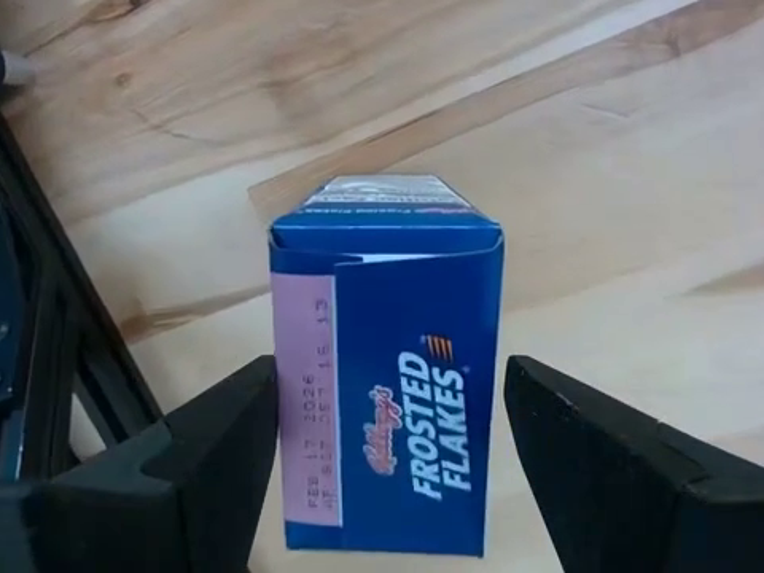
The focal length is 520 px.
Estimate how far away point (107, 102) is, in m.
0.21
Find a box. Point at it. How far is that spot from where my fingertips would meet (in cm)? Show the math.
Where the fingertips would meet: at (401, 380), depth ≈ 11.0 cm
Box: at (387, 249), depth ≈ 9.1 cm
Forward = object depth − fingertip depth = 9.1 − 11.0 = -1.9 cm
Right of the fingertips ≈ -0.4 cm
Down from the fingertips ≈ -2.6 cm
Distance = √(forward² + right² + down²) = √((-1.9)² + (-0.4)² + (-2.6)²) = 3.2 cm
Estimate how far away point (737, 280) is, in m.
0.21
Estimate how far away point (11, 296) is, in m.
0.20
